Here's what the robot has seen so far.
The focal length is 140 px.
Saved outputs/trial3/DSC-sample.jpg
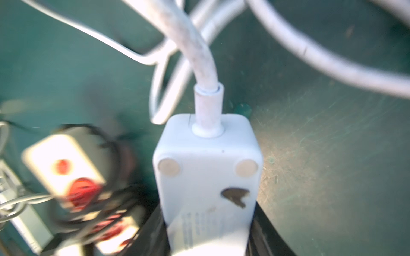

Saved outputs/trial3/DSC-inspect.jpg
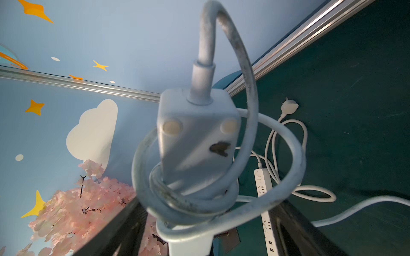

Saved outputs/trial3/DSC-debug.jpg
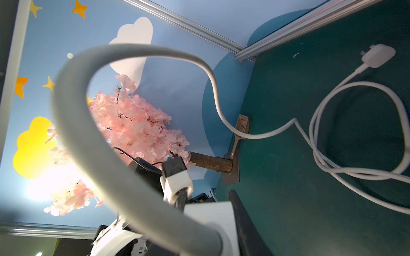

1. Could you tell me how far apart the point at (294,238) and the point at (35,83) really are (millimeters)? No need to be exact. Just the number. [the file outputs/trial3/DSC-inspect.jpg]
905
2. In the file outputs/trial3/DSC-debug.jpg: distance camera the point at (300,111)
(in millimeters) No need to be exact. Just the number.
405
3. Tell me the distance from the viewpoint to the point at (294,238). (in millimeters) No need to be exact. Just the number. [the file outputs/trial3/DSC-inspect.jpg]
63
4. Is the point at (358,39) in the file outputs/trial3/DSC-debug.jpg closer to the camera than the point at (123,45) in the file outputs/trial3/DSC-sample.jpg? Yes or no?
No
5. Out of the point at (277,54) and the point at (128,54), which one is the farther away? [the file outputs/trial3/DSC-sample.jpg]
point at (128,54)
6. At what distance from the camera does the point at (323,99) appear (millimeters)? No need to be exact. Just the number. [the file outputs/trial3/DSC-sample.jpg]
121
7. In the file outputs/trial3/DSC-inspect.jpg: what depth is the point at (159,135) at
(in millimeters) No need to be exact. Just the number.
67
